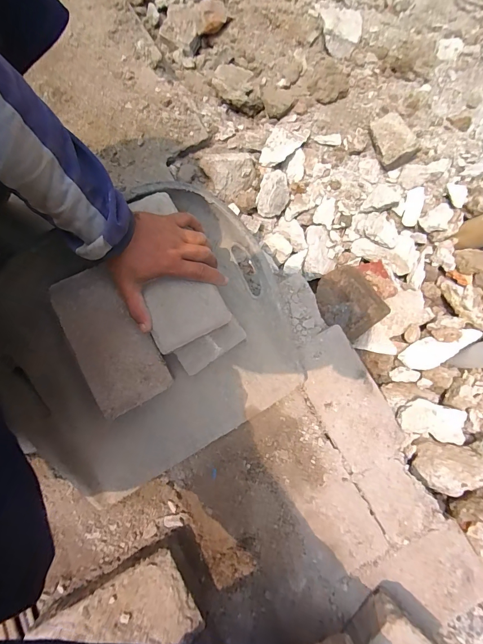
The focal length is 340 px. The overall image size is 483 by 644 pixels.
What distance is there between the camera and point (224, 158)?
632mm

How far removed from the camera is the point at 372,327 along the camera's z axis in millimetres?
689

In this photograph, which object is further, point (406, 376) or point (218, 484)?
point (406, 376)

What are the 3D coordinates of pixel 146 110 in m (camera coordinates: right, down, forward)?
(-0.189, -0.418, 0.616)

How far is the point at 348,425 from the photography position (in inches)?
22.12

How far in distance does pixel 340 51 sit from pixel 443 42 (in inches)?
9.61

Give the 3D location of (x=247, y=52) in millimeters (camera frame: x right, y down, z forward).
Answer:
(12, -648, 750)

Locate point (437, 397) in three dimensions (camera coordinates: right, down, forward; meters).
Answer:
(0.385, 0.143, 0.721)

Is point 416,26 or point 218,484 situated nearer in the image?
point 218,484

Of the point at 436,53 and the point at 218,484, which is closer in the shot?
the point at 218,484

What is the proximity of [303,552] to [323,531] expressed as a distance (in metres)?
0.041

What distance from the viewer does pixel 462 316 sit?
68.4cm

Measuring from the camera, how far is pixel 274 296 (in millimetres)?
523

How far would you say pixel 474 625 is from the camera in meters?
0.571

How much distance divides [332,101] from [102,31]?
1.699ft

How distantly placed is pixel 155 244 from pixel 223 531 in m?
0.426

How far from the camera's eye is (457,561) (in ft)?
1.767

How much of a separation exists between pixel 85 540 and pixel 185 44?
39.32 inches

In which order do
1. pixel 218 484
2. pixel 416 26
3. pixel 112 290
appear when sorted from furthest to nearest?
1. pixel 416 26
2. pixel 218 484
3. pixel 112 290

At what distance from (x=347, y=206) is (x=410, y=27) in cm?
54.9

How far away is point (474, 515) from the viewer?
60.3 cm

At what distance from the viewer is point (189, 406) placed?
1.841 feet

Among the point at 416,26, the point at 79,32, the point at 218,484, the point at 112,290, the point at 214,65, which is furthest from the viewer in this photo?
the point at 416,26
